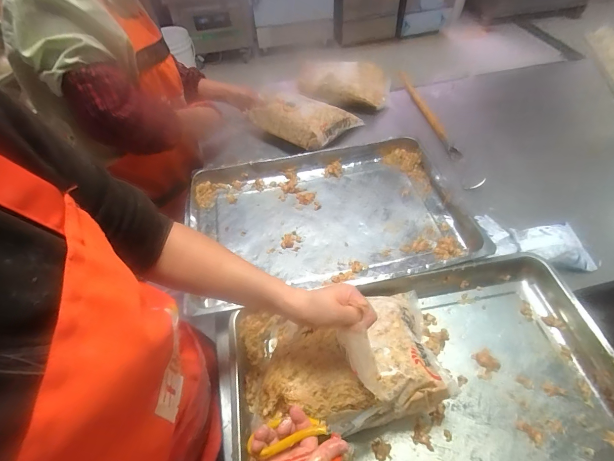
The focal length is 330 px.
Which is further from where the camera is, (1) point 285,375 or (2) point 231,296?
(1) point 285,375

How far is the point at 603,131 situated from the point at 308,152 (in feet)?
2.862

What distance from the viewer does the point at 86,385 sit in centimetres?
21.2

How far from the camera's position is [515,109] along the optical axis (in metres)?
1.198

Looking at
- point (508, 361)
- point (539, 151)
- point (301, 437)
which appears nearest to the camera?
point (301, 437)

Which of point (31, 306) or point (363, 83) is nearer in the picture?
point (31, 306)

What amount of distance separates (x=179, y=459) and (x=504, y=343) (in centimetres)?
52.9

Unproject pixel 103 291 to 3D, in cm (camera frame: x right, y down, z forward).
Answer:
(-15.0, 4.5, 24.5)

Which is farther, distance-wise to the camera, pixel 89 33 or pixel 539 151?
pixel 539 151

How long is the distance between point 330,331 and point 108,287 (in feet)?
1.105

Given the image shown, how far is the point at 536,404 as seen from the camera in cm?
51.3

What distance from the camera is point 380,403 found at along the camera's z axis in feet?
1.461

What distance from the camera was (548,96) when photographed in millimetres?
1160

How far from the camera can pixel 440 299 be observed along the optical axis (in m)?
0.625

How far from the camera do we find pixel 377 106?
40.43 inches

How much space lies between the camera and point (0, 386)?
0.182 metres

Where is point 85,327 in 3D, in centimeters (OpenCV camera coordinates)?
(-14.8, 6.5, 22.2)

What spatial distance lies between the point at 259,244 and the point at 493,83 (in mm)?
1285

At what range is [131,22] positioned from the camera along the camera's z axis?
0.674m

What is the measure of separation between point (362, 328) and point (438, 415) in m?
0.248

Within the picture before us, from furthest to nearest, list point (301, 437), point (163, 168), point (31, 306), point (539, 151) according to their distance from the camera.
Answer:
point (539, 151) → point (163, 168) → point (301, 437) → point (31, 306)

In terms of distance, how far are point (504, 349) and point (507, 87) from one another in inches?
45.57

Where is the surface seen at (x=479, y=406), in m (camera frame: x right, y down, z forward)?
(0.270, 0.276, 0.520)
